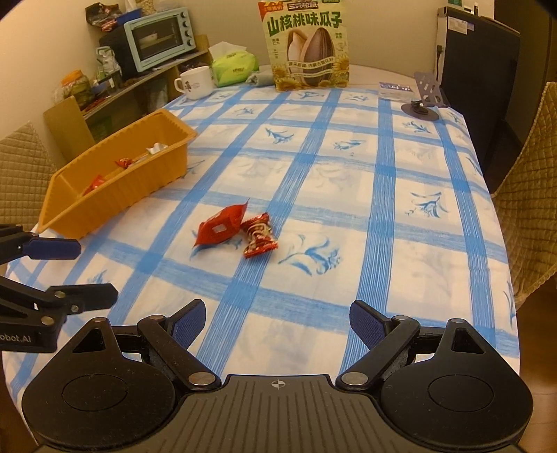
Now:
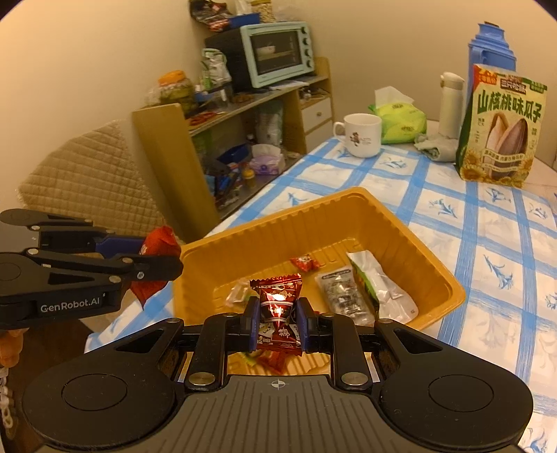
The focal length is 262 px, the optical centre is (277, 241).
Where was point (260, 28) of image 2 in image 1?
[141, 21]
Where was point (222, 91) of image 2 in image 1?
[110, 79]
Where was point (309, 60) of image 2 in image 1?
[189, 40]
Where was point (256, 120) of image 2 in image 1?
[148, 100]
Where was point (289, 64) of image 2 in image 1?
[171, 46]
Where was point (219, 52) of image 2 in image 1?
[109, 48]
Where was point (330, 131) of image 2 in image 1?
hidden
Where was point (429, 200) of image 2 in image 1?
[234, 109]
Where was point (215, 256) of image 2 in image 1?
[75, 172]
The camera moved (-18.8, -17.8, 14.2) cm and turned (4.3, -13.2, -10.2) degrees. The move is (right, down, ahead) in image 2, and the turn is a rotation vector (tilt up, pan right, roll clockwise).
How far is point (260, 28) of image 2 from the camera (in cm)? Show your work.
Match in image 1: (141, 21)
Lens distortion: too large to triangulate
Depth by eye ≈ 81.1 cm
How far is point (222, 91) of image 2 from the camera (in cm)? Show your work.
Match in image 1: (110, 79)
Lens distortion: too large to triangulate
Depth by eye ≈ 84.9 cm
